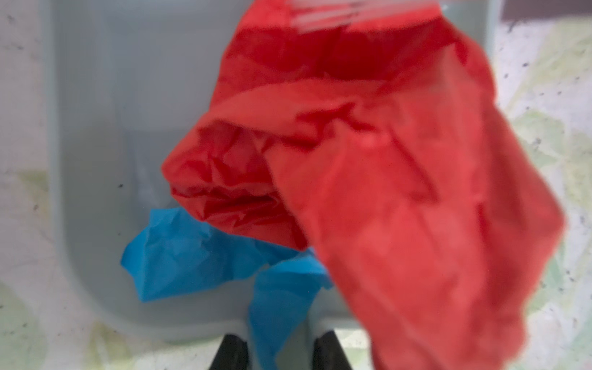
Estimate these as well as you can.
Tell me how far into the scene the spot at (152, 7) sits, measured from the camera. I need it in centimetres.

About 7.1 cm.

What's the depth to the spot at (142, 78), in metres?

Looks like 0.076 m.

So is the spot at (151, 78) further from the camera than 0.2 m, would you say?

no

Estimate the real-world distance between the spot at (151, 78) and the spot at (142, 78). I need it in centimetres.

roughly 0.3 cm

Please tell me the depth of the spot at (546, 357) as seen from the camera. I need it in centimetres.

Somewhere near 15.6 cm.

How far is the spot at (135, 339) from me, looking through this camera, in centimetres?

The depth is 9.5 cm.

